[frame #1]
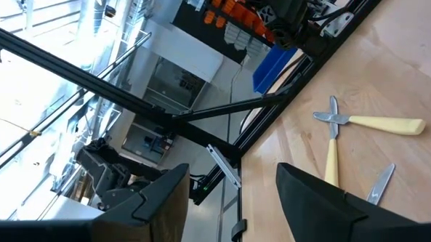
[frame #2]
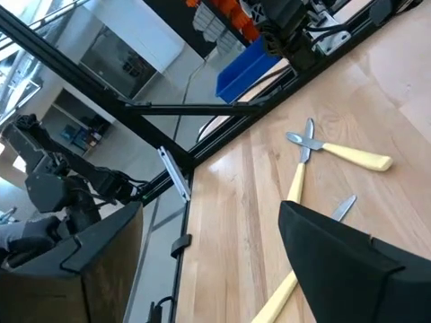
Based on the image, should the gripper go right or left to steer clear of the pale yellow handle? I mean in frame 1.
left
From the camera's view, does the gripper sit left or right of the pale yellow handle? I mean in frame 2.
left
